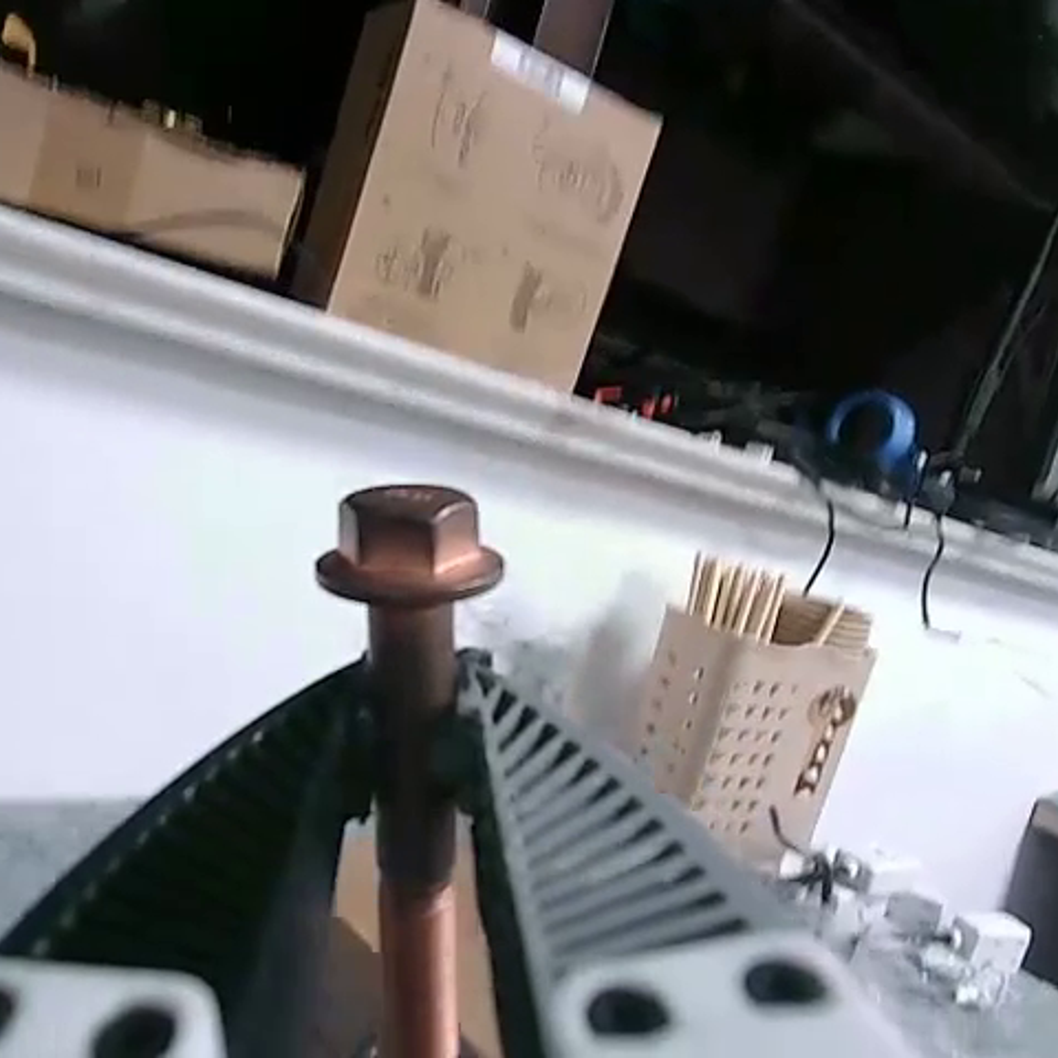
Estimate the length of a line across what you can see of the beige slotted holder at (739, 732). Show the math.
Real size: about 14.9 cm
Edges: (647, 682), (843, 750)
Size in the image = sqrt((843 - 647)^2 + (750 - 682)^2) = 207 px
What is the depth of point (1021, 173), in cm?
106.8
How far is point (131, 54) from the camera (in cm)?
54.0
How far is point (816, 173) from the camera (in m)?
0.991
